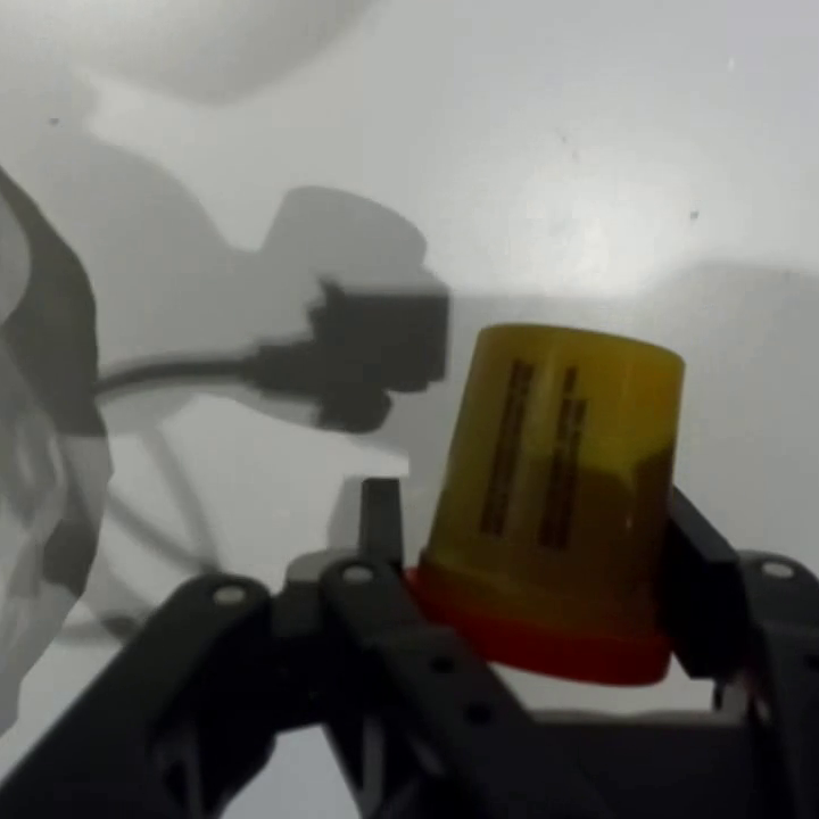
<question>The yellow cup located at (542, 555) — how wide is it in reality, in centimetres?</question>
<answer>I'd estimate 3.9 centimetres.</answer>
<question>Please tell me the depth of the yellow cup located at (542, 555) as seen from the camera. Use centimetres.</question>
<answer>Close to 13.7 centimetres.</answer>
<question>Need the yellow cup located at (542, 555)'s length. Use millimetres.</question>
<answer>Around 59 millimetres, longest side.</answer>
